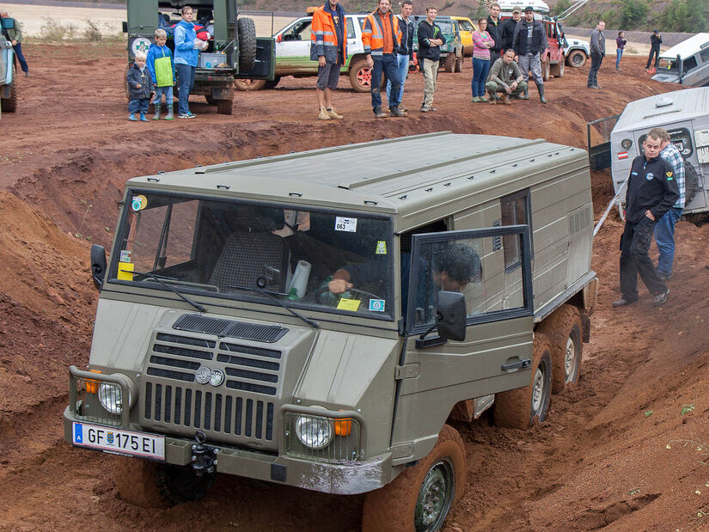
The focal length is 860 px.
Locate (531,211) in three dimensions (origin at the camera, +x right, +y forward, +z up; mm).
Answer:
(1409, 6884, 431)

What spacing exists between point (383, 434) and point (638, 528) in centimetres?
146

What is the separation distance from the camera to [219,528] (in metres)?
5.40

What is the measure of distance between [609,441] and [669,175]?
420 centimetres

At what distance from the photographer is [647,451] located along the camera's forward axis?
5618mm

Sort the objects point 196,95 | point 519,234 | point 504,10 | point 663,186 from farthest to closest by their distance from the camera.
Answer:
1. point 504,10
2. point 196,95
3. point 663,186
4. point 519,234

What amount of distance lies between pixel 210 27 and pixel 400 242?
12616 mm

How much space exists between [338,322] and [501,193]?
2.04 m

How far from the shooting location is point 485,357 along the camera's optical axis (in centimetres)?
547

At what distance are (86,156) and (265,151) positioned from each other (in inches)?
130

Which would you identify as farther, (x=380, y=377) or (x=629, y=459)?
(x=629, y=459)

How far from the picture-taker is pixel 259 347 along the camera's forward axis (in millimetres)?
4708

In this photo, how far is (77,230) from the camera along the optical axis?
33.3ft

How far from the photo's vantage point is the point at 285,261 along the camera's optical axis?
200 inches

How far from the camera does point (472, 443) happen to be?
6.68 meters

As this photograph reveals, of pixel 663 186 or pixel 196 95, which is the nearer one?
pixel 663 186

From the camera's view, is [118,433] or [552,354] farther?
[552,354]

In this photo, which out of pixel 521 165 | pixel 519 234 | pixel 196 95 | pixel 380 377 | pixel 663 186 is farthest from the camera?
pixel 196 95

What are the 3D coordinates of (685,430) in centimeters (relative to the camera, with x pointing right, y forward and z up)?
(218, 571, -108)

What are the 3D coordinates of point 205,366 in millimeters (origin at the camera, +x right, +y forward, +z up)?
(-820, 4742, -555)

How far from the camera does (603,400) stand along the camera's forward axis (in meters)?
7.97

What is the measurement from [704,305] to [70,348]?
23.4 ft

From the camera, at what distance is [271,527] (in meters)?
5.47
